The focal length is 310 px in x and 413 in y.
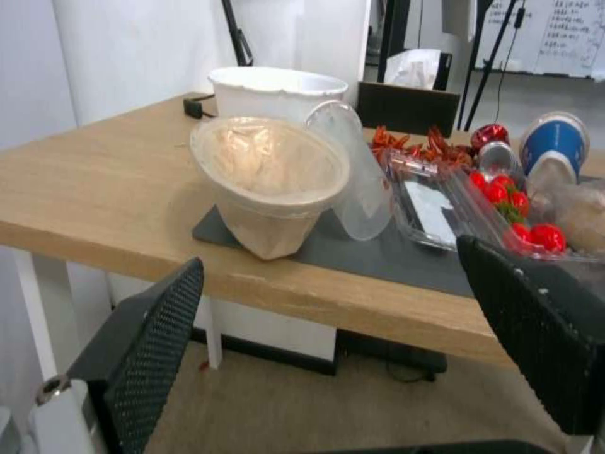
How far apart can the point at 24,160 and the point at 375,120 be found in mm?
617

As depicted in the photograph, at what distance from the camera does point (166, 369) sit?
3.63 inches

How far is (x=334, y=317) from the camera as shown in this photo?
0.24 m

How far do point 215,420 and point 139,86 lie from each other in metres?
0.79

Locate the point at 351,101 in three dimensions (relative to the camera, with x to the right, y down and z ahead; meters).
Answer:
(0.122, -0.249, 0.765)

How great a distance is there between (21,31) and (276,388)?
1021 mm

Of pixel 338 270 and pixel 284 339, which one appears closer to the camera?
pixel 338 270

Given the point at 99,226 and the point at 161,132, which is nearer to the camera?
the point at 99,226

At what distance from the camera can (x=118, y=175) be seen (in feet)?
1.26

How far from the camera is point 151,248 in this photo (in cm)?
26.9

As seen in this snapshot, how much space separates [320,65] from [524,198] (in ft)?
1.73

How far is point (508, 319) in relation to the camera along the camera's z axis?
0.294ft

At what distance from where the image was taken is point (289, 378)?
1.08 meters

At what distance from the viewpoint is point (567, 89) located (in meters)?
2.37

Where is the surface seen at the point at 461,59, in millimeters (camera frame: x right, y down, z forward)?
(1180, -975, 2260)

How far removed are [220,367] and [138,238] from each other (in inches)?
35.24

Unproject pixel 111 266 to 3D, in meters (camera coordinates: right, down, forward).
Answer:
(-0.170, 0.021, 0.271)

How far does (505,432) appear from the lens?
1.01m

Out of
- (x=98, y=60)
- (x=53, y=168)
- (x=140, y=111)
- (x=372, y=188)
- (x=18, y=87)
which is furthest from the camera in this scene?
(x=98, y=60)

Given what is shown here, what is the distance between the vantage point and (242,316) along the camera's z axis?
1.10 meters

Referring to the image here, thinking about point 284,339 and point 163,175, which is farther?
point 284,339

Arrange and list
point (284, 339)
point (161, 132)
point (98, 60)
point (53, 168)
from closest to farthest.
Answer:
point (53, 168) < point (161, 132) < point (98, 60) < point (284, 339)

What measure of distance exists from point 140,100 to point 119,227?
73.9 cm
